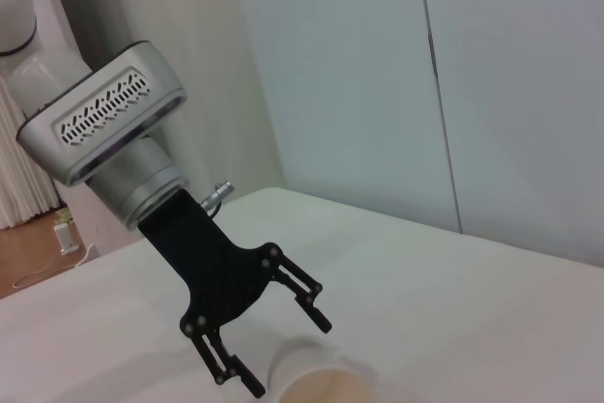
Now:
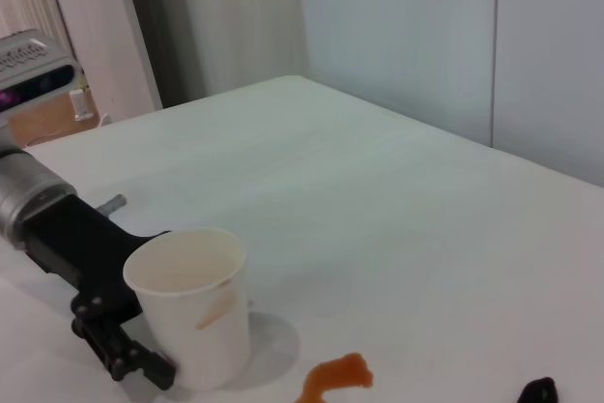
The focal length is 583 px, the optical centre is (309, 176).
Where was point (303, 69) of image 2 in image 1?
[280, 180]
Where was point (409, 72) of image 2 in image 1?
[376, 174]
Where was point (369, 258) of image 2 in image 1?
[361, 354]
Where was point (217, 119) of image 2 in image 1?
hidden
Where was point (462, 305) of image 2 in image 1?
[452, 389]
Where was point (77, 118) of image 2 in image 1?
[63, 252]
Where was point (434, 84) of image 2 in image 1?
[400, 182]
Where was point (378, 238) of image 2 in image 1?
[367, 333]
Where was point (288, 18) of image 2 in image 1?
[261, 135]
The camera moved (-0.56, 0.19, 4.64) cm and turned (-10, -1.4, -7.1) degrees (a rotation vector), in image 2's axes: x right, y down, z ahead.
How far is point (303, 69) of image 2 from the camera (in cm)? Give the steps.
Match in image 1: (280, 180)
Lens distortion: small
Without the rotation = (280, 180) rotated by (10, 1.4, 7.1) degrees = (300, 75)
Parallax in y = 75 - 69 = 6 px, too small to triangulate
Depth by eye ≈ 95.9 cm
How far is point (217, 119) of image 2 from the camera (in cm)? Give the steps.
Match in image 1: hidden, so can't triangulate
Depth by eye ≈ 81.7 cm
